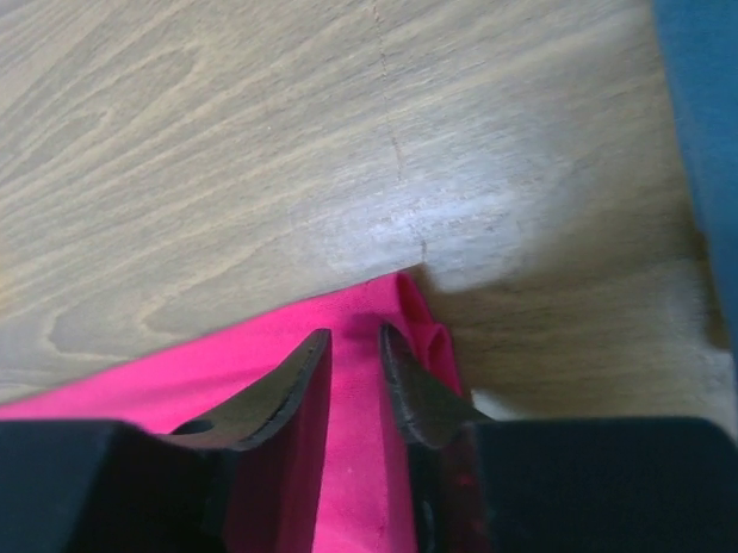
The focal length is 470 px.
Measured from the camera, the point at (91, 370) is 26.8 cm away.
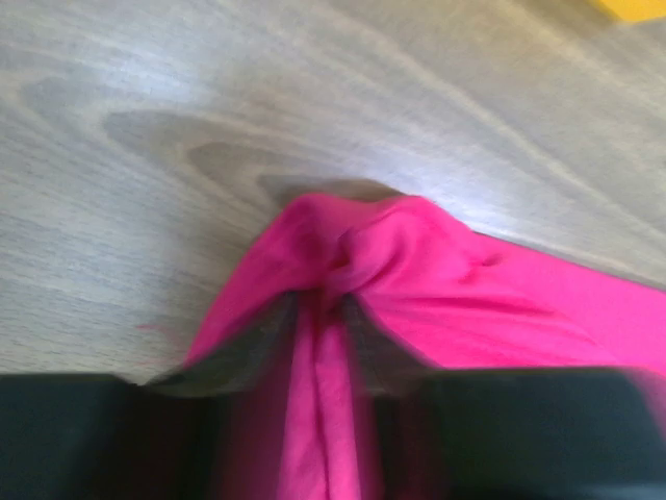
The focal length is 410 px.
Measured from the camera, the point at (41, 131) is 11.9 cm away.
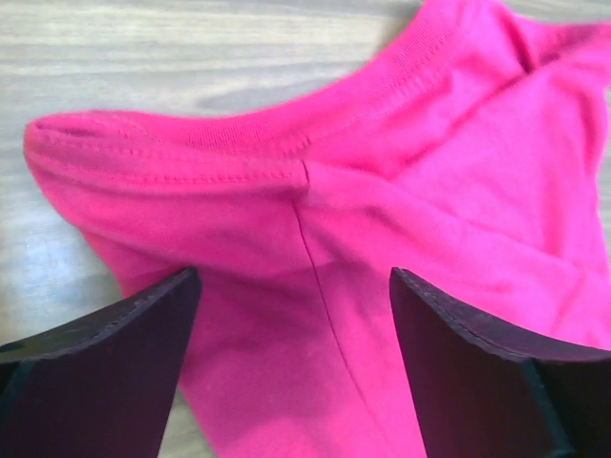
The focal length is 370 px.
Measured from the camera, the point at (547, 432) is 5.8 cm away.
